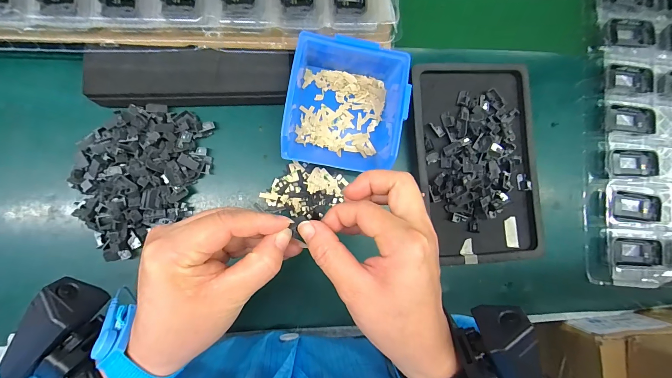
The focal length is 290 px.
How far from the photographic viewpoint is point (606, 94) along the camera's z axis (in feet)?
1.32

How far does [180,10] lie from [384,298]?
34.3cm

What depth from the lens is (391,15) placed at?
32.3 cm

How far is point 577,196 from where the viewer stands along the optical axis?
40.0cm

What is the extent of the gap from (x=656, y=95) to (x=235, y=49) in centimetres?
55.3

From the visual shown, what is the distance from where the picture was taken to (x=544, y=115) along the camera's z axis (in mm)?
403

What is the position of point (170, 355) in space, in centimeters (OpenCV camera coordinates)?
(-9.6, 9.6, 17.0)

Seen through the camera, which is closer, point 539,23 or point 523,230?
point 523,230

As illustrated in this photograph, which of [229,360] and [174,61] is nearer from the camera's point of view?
[229,360]

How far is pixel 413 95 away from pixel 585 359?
36.8 centimetres

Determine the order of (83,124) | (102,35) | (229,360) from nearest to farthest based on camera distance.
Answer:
(229,360)
(102,35)
(83,124)

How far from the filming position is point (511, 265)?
0.38m

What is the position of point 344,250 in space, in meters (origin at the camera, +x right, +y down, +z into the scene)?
(0.005, 0.039, 0.189)

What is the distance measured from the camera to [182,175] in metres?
0.33

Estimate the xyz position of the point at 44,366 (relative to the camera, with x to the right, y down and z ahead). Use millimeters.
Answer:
(-169, 103, 171)

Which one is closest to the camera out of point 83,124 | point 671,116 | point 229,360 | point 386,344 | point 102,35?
point 386,344

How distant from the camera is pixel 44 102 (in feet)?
1.12

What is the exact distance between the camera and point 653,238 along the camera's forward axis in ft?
1.30

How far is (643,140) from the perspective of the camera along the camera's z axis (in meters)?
0.40

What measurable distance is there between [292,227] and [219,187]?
0.640ft

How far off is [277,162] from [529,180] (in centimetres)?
31.7

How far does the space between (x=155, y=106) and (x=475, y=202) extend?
0.39 metres

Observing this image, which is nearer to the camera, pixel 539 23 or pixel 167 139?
pixel 167 139
